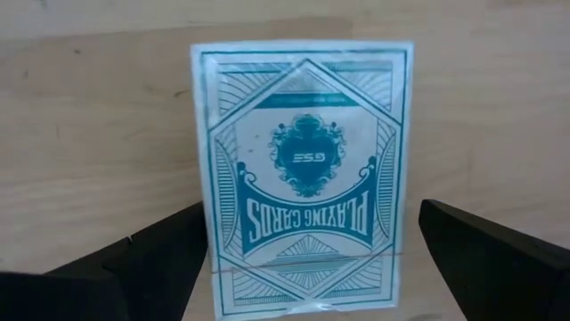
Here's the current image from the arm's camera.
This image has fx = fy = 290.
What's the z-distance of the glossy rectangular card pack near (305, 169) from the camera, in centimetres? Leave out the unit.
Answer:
8
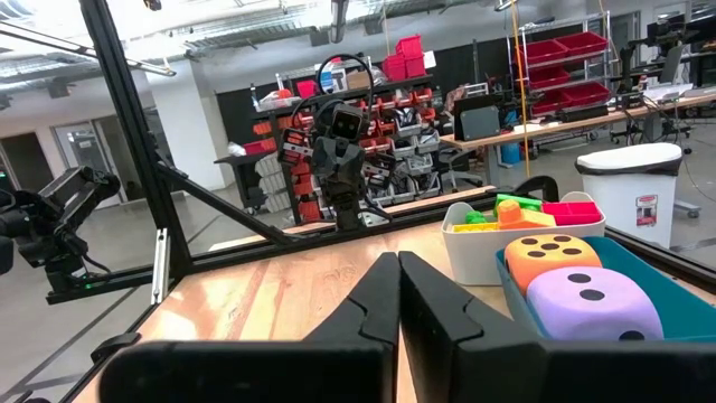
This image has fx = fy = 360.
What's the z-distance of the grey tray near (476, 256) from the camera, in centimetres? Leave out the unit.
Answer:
48
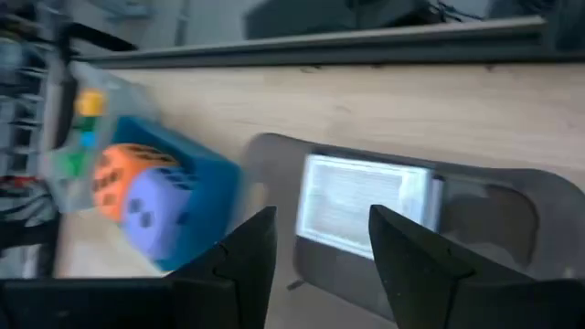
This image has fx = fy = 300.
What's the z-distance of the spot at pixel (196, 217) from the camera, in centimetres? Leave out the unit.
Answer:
29
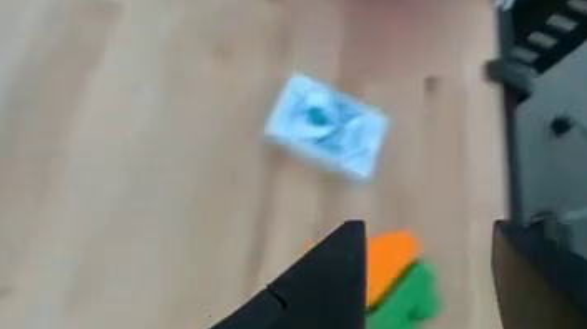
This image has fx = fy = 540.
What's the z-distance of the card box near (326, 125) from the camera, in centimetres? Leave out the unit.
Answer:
44
